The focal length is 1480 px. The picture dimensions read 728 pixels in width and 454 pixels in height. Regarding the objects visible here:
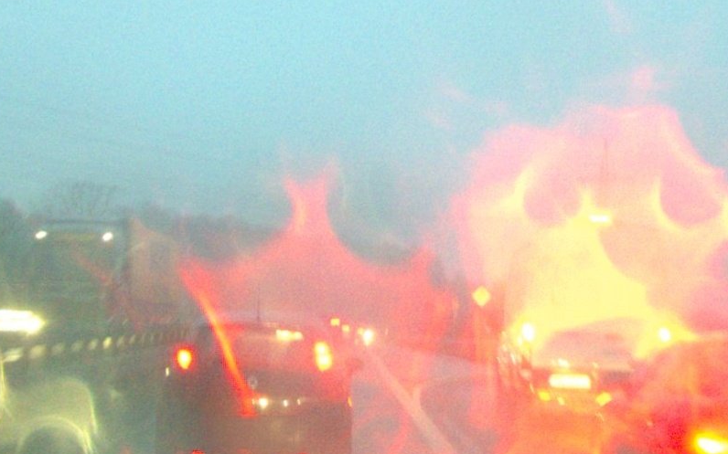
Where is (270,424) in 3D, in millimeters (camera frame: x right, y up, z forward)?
(-703, -1411, 10984)

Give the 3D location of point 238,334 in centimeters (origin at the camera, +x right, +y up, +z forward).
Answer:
(-95, -78, 1111)

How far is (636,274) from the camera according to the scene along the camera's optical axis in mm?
19040

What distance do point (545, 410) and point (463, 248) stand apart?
40969mm

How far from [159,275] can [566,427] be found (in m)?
9.11

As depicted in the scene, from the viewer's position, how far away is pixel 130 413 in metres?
11.0

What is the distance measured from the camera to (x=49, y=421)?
611 inches

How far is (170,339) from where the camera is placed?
435 inches

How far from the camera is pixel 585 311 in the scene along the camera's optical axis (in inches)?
747

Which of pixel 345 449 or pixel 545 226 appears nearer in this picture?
pixel 345 449

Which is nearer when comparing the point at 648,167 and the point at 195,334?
the point at 195,334

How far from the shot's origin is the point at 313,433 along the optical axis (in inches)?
433

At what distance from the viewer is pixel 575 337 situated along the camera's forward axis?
18942 mm

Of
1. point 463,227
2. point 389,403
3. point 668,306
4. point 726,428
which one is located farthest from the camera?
point 463,227

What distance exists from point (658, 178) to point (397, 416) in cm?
882

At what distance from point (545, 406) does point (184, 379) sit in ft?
28.6

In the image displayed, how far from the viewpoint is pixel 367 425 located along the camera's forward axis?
36.2ft

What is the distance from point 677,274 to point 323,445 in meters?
9.19

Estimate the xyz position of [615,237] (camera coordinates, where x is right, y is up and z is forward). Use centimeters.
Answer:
(324, -13, 1904)

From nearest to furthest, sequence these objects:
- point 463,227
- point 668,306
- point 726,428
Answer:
point 726,428, point 668,306, point 463,227

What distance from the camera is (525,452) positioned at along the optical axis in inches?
744

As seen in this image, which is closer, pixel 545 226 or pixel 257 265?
pixel 257 265

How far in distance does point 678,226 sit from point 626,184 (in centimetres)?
83
